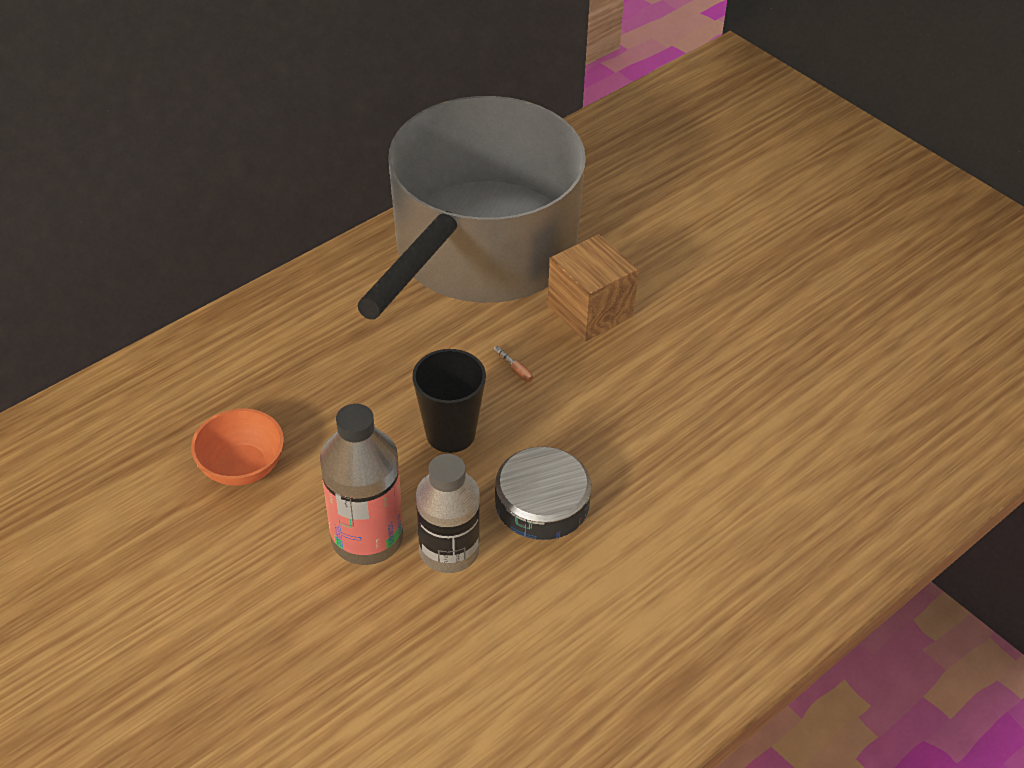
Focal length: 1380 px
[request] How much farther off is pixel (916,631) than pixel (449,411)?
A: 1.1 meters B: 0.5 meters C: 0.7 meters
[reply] C: 0.7 meters
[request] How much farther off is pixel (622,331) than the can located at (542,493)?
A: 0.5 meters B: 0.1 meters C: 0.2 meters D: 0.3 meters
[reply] C: 0.2 meters
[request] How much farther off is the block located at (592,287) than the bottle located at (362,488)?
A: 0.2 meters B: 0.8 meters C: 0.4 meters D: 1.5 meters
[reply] A: 0.2 meters
